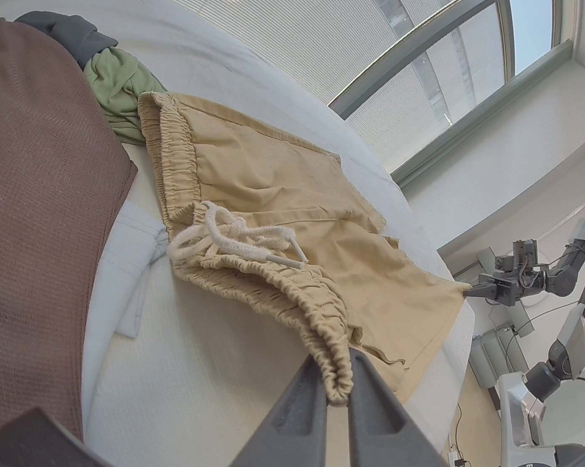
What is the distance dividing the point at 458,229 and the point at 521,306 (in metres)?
1.12

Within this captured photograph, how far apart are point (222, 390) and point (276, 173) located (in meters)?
0.24

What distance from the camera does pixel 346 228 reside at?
11.82 inches

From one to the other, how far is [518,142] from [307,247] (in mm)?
2378

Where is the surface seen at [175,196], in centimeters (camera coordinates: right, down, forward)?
(-9.4, -3.0, 16.6)

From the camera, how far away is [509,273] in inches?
11.66

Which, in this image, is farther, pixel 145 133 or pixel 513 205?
pixel 513 205

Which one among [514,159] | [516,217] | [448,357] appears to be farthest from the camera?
[516,217]

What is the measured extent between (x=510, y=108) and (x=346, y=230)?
2.46 m

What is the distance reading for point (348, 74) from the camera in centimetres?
122.2

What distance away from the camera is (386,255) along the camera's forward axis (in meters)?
0.34

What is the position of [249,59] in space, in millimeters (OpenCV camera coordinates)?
(-177, -621, 664)

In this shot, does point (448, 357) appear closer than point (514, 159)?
Yes

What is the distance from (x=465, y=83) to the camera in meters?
1.24

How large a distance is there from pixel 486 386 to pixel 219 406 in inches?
111.32

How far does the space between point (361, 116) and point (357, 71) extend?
1.091 feet

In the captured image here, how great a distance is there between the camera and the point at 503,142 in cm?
132.2

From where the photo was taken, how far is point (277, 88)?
0.63 meters

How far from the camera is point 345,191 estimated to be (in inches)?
17.09

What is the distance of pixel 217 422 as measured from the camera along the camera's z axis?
10.6 cm

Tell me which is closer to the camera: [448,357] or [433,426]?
[433,426]

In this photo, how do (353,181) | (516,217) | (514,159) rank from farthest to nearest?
(516,217) → (514,159) → (353,181)

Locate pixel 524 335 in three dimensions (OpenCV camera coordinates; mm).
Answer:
(2267, 1041, 1268)
